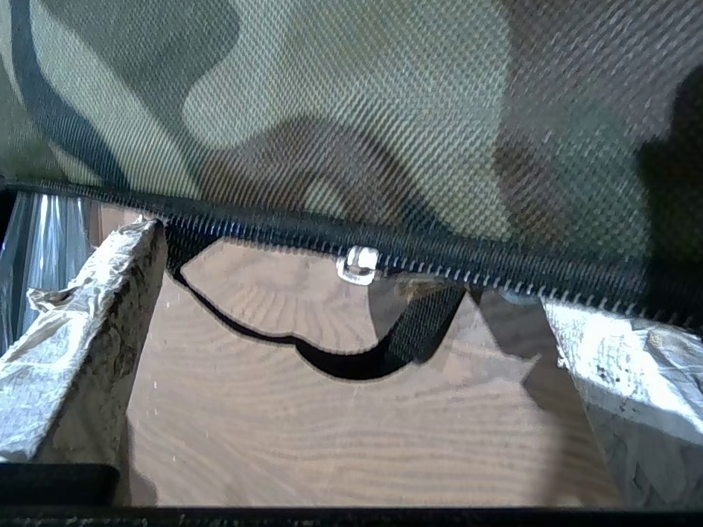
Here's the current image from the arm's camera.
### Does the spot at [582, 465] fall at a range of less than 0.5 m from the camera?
Yep.

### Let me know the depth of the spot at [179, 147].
Roughly 11.4 cm.

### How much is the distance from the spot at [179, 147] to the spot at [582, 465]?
Roughly 22.2 cm.

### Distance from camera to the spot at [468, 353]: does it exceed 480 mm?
Nope.

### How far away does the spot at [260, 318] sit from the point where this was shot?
Roughly 34.9 cm.

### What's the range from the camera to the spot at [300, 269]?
Roughly 32.2 cm.

